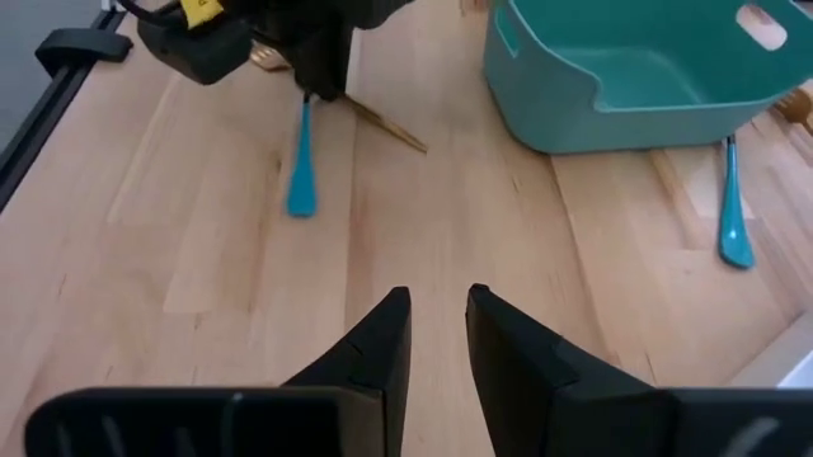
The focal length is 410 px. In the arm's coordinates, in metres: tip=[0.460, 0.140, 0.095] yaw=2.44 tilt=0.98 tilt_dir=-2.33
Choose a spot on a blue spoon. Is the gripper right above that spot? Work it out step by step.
Blue spoon: pixel (302, 182)
Where the gripper would land: (410, 397)
Error right in the picture: about -0.067 m
Error up in the picture: about 0.126 m
Picture right, in the arm's axes = (cos(yaw), sin(yaw)) = (cos(2.44), sin(2.44)) = (-0.764, 0.645)
Picture up, in the arm's axes = (-sin(yaw), cos(yaw)) = (-0.645, -0.764)
Move = error right * picture right + error up * picture up = -0.067 * (-0.764, 0.645) + 0.126 * (-0.645, -0.764) = (-0.030, -0.139) m
Target = tip + move = (0.460, 0.140) + (-0.030, -0.139) = (0.430, 0.001) m
Length of the move = sqrt((-0.030)^2 + (-0.139)^2) = 0.142 m
Lined up (within 0.02 m)? 0.142 >= 0.02, so no
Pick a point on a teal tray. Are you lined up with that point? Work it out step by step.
Teal tray: pixel (619, 74)
Where the gripper would land: (410, 397)
Error right in the picture: about 0.180 m
Error up in the picture: about 0.262 m
Picture right, in the arm's axes = (cos(yaw), sin(yaw)) = (cos(2.44), sin(2.44)) = (-0.764, 0.645)
Picture up, in the arm's axes = (-sin(yaw), cos(yaw)) = (-0.645, -0.764)
Move = error right * picture right + error up * picture up = 0.180 * (-0.764, 0.645) + 0.262 * (-0.645, -0.764) = (-0.307, -0.084) m
Target = tip + move = (0.460, 0.140) + (-0.307, -0.084) = (0.153, 0.056) m
Length of the move = sqrt((-0.307)^2 + (-0.084)^2) = 0.318 m
Lined up (within 0.02 m)? 0.318 >= 0.02, so no
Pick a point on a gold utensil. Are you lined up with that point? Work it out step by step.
Gold utensil: pixel (794, 107)
Where the gripper would land: (410, 397)
Error right in the picture: about 0.313 m
Error up in the picture: about 0.226 m
Picture right, in the arm's axes = (cos(yaw), sin(yaw)) = (cos(2.44), sin(2.44)) = (-0.764, 0.645)
Picture up, in the arm's axes = (-sin(yaw), cos(yaw)) = (-0.645, -0.764)
Move = error right * picture right + error up * picture up = 0.313 * (-0.764, 0.645) + 0.226 * (-0.645, -0.764) = (-0.385, 0.029) m
Target = tip + move = (0.460, 0.140) + (-0.385, 0.029) = (0.075, 0.169) m
Length of the move = sqrt((-0.385)^2 + 0.029^2) = 0.386 m
Lined up (within 0.02 m)? 0.386 >= 0.02, so no
